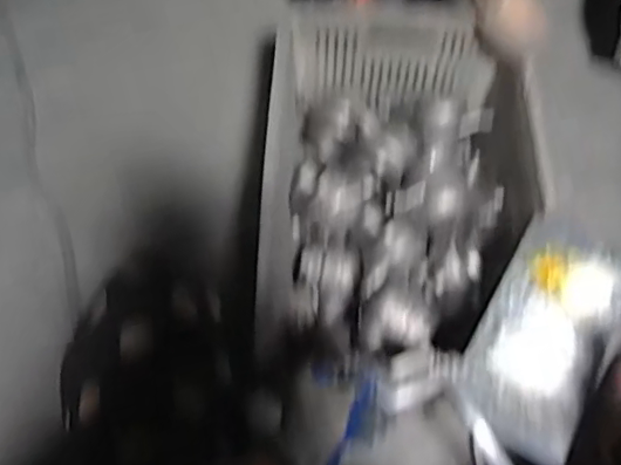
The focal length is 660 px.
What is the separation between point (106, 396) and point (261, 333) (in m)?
0.22

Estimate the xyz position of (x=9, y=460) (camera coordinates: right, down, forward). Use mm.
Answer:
(-385, 292, 856)

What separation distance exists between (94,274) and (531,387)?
2.046 feet

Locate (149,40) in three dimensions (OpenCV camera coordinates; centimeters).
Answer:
(-28.2, -33.7, 114.2)

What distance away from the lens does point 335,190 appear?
82.5cm

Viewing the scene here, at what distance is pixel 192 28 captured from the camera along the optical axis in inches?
45.76

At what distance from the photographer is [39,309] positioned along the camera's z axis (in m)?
0.97

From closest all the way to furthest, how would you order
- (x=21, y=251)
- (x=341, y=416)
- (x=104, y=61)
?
(x=341, y=416) < (x=21, y=251) < (x=104, y=61)

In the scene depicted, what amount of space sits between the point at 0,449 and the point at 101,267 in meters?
0.27

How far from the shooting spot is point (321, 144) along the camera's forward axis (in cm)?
96.9

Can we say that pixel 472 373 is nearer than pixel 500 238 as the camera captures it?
Yes

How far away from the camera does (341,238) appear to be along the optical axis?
895mm

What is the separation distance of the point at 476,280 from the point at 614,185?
16.48 inches

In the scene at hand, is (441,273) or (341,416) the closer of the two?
(341,416)

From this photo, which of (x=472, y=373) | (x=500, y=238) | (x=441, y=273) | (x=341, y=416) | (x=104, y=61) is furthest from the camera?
(x=104, y=61)

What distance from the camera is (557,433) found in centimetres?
62.2

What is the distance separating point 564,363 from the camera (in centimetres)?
64.8

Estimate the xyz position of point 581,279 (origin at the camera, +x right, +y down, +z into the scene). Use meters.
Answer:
(0.287, 0.049, 0.691)

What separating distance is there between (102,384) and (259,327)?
0.22m

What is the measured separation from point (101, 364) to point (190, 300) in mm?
81

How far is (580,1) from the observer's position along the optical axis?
1217mm

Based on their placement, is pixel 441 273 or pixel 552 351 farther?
pixel 441 273

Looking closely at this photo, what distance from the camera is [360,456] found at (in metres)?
0.89
